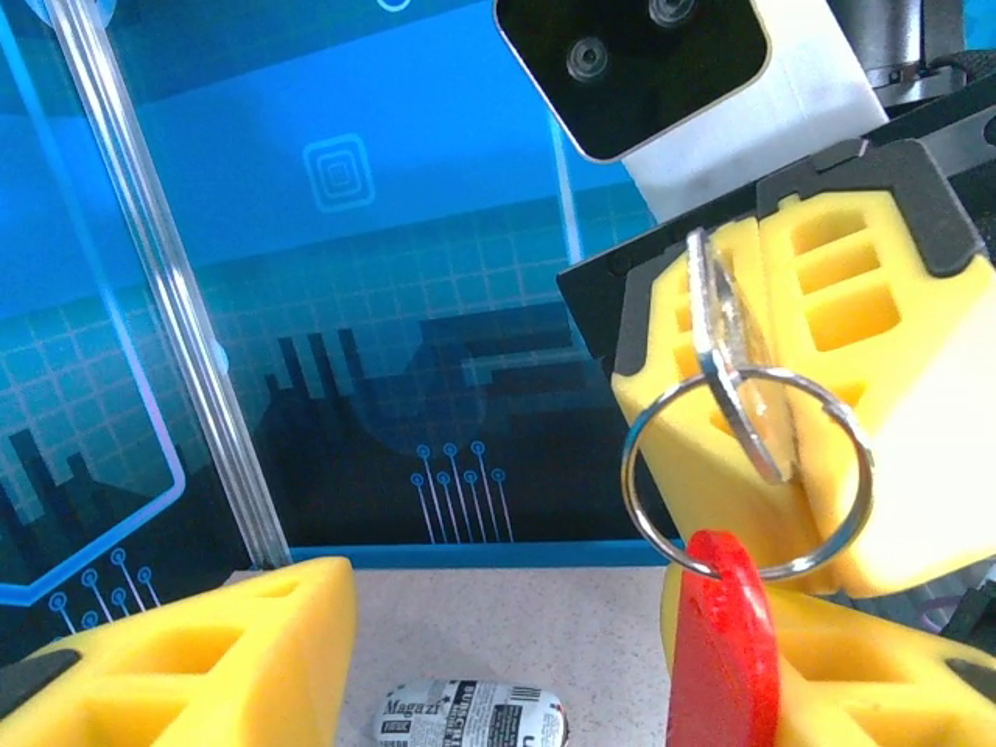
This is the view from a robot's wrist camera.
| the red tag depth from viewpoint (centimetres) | 7.1 |
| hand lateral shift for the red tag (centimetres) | right by 2.5 |
